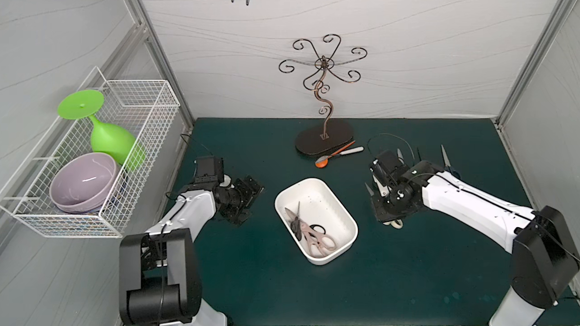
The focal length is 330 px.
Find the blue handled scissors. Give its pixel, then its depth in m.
(447, 162), 1.115 m
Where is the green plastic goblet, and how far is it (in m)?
(118, 142), 0.642 m
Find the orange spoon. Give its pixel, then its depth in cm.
(321, 162), 111.3 cm
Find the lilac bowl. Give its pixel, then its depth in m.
(82, 181), 0.628 m
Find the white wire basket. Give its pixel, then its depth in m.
(87, 172), 0.624 m
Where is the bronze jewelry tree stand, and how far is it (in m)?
(329, 138), 1.165 m
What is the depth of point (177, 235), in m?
0.474
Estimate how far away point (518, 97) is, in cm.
115.4
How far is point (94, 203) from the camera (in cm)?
57.5
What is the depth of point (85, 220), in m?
0.558
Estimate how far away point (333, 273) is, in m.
0.887
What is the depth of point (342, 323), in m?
0.799
